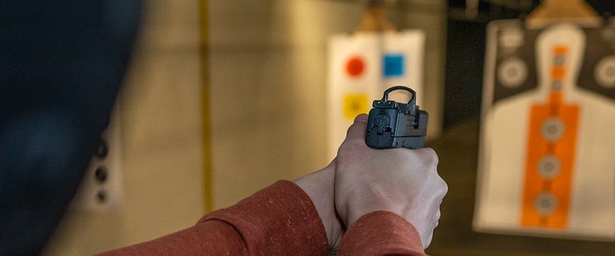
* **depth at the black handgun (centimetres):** 81.5
